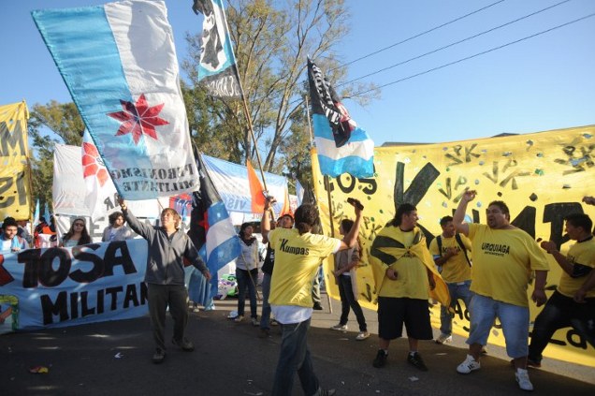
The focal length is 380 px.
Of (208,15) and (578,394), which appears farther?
(208,15)

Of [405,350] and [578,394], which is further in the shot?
[405,350]

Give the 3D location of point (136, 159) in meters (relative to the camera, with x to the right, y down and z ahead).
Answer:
(-1.94, -0.46, 4.55)

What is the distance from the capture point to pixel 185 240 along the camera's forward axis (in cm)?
468

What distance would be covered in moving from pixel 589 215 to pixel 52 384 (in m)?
5.81

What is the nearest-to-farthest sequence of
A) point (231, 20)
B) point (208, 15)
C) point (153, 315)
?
1. point (153, 315)
2. point (208, 15)
3. point (231, 20)

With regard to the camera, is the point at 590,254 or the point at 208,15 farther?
the point at 208,15

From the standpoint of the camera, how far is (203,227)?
6.26m

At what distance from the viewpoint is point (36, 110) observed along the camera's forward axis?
1227 inches

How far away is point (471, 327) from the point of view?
401 cm

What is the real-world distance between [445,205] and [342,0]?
68.6 feet

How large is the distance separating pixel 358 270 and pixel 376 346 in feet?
3.65

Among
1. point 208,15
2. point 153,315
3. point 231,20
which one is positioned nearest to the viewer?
point 153,315

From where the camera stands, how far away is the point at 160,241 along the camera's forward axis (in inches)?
174

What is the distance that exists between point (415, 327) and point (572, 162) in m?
2.55

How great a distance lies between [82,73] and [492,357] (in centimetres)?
596

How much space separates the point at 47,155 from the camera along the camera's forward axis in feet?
105

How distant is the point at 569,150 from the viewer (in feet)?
14.1

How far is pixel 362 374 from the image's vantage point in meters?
4.04

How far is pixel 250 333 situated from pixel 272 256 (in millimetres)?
1164

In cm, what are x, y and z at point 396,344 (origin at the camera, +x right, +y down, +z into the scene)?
(133, 196, 509)

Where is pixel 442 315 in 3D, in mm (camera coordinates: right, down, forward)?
(1936, 1566, 5066)

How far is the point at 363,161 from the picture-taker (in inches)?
209
